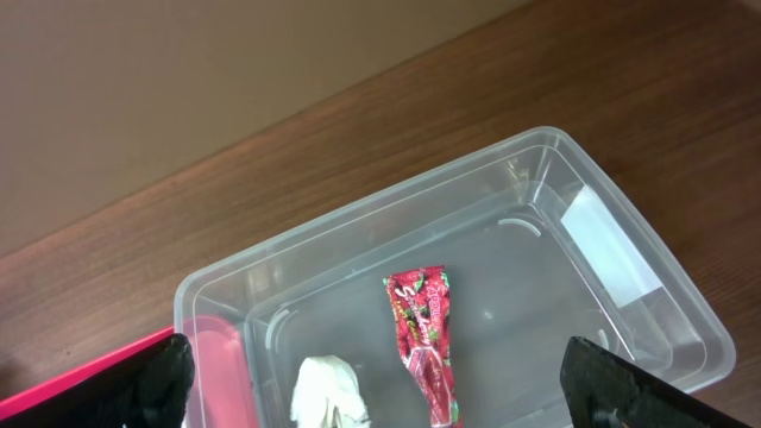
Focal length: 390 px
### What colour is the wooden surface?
Dark brown

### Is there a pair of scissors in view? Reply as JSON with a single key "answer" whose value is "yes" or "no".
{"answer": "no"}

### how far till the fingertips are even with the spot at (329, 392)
about 13.6 cm

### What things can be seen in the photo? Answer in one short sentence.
A clear plastic container holding a red wrapper and a crumpled white item sits on a wooden surface, with a pink object beside it and black gripper fingers at the edge.

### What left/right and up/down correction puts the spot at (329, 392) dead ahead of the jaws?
left 3.7 cm; down 17.4 cm

